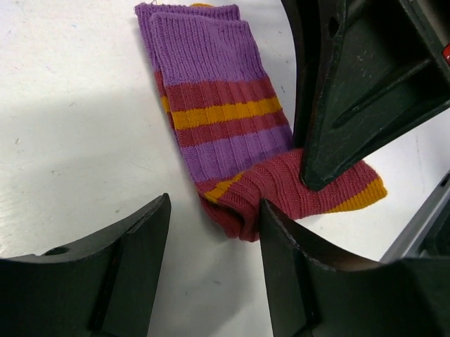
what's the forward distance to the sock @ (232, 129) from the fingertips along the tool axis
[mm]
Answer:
42 millimetres.
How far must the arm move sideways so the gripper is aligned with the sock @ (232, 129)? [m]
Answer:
Right 0.010 metres.
